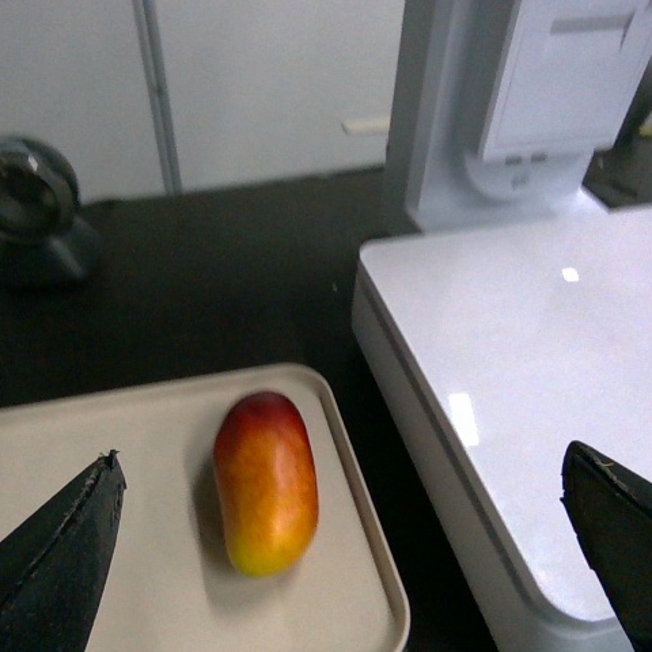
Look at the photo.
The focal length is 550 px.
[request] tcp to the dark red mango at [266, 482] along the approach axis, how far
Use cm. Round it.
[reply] 15 cm.
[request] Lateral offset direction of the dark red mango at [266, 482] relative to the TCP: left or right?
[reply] Left.
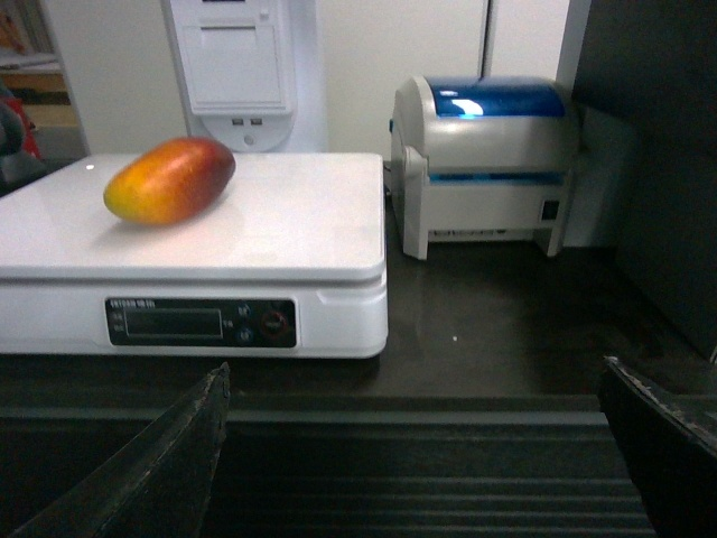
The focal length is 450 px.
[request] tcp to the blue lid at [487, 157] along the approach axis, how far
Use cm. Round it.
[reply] 37 cm.
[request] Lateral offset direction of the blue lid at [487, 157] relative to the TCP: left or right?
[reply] Right.
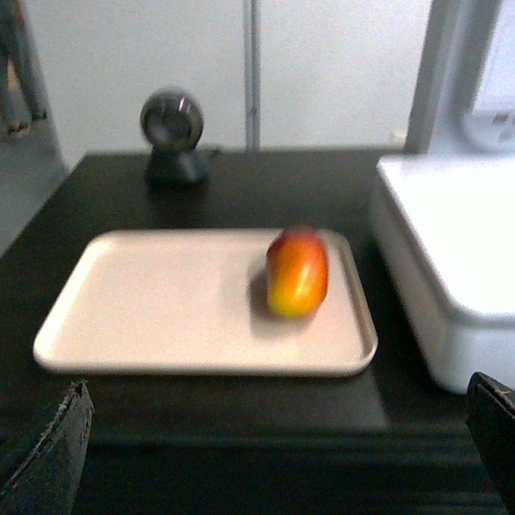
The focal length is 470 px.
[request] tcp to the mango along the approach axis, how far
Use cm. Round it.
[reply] 30 cm.
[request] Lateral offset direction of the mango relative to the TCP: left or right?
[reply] Right.
